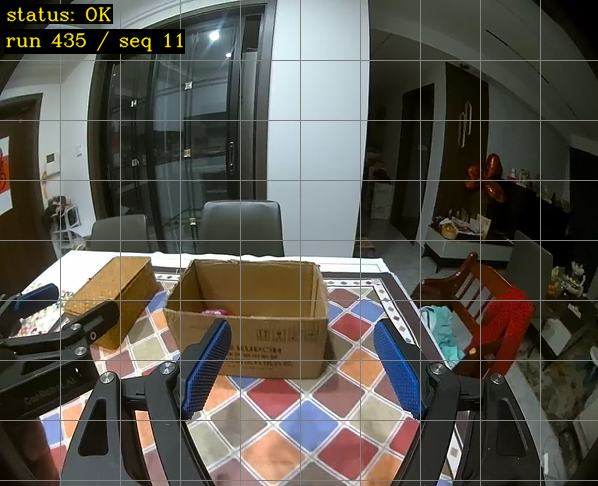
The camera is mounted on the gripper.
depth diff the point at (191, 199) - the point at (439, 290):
0.788 metres
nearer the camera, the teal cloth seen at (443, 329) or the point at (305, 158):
the teal cloth seen at (443, 329)
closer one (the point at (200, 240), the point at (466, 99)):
the point at (200, 240)
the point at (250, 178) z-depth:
1.432 metres
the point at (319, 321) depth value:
0.281 metres
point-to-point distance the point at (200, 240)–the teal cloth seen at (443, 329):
1.049 metres
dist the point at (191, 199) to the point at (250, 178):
0.493 metres
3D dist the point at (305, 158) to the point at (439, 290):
1.026 metres
